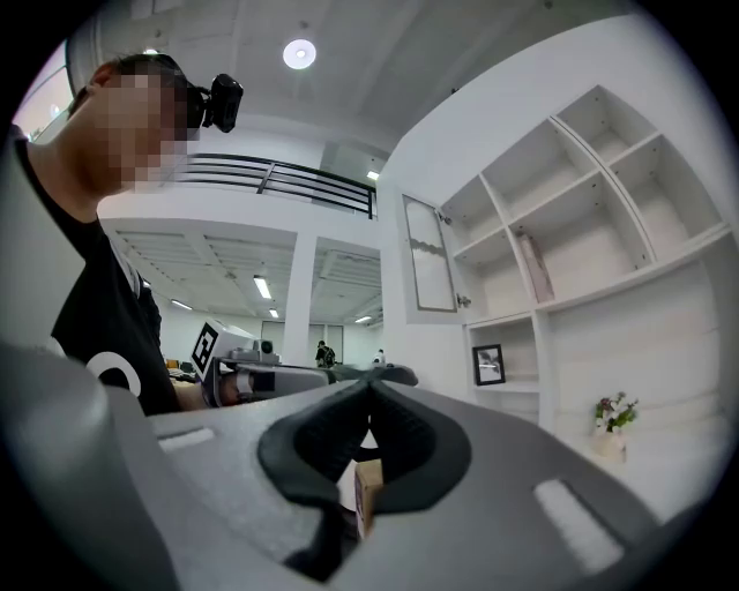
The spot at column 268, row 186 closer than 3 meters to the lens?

Yes

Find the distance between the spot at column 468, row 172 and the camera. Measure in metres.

0.94 meters

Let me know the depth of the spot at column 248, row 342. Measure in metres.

0.19 meters

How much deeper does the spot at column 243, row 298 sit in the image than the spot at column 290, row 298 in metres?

2.42 meters

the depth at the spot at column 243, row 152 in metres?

2.10 meters

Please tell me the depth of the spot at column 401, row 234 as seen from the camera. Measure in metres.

0.67 meters

